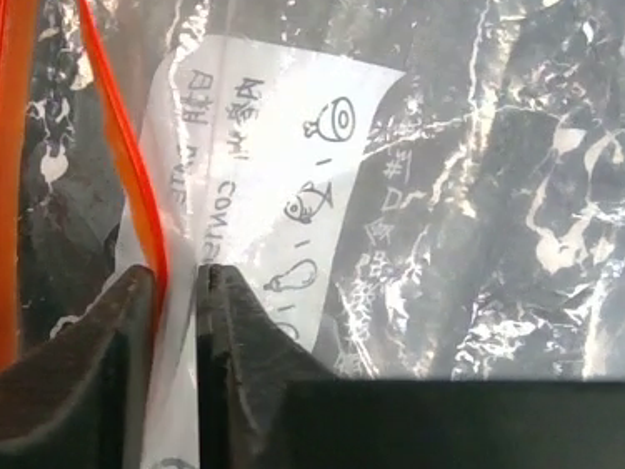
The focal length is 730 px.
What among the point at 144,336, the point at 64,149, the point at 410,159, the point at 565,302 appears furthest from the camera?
the point at 565,302

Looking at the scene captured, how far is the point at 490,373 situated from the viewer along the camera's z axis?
20.7cm

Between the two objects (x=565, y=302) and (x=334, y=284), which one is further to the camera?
(x=565, y=302)

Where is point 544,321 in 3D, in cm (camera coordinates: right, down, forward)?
(6.2, 2.3, 20.9)

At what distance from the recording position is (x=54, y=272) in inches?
6.24

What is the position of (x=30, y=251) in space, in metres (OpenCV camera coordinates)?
(-0.063, 0.004, 0.156)

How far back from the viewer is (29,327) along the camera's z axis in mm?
159

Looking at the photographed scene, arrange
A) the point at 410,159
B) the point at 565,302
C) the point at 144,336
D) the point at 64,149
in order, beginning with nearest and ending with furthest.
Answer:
the point at 144,336
the point at 64,149
the point at 410,159
the point at 565,302

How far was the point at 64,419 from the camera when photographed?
0.066 m

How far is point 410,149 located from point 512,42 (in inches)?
1.45

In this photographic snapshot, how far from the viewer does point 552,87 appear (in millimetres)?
192

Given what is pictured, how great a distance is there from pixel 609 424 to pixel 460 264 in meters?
0.162

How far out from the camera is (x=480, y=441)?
1.34 inches

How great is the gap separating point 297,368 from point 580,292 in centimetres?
14.2

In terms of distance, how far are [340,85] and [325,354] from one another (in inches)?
2.66

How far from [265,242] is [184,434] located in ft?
0.170

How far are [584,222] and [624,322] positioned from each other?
0.034m

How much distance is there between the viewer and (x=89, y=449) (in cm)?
6.8

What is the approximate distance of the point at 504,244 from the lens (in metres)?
0.198

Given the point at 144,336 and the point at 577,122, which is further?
the point at 577,122

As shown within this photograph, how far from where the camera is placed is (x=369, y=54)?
0.566ft

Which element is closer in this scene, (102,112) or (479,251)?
(102,112)

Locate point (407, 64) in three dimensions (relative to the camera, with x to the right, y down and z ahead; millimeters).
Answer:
(22, -41, 177)
